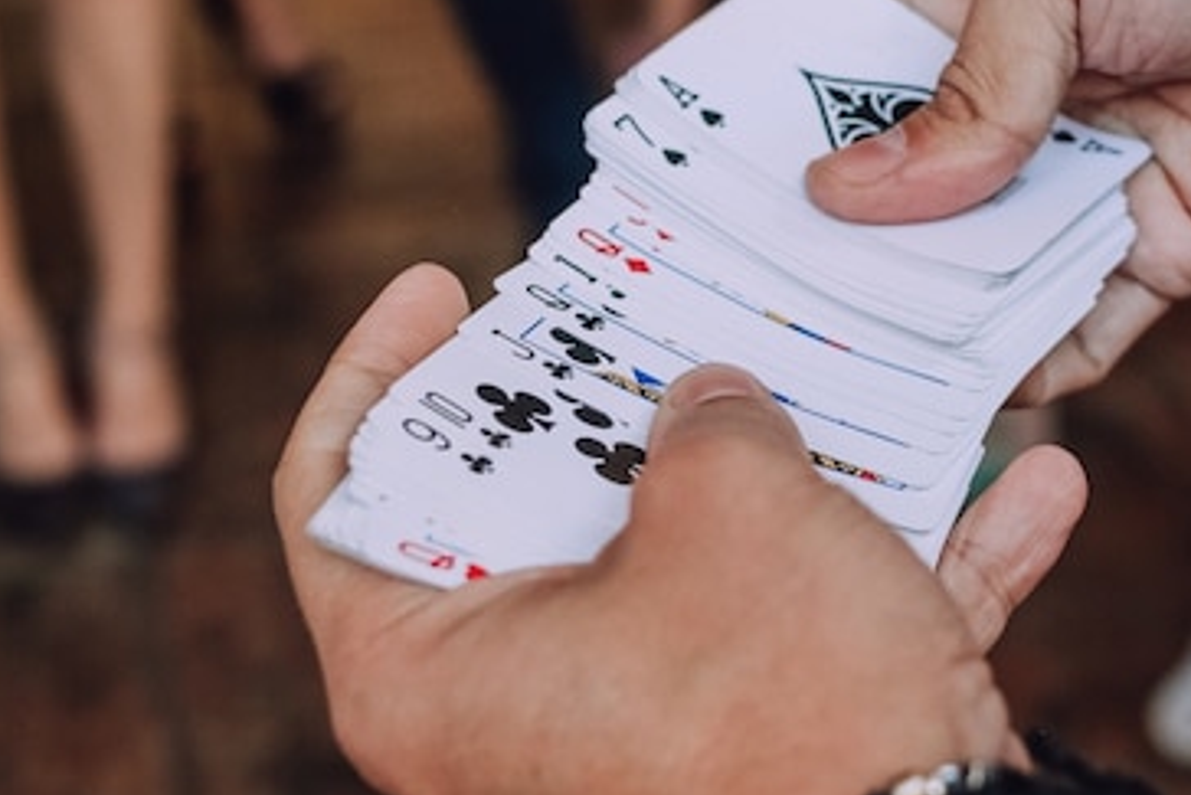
please estimate depth for the black high heel shoe @ column 145, row 479
Use meters.
=> 2.18
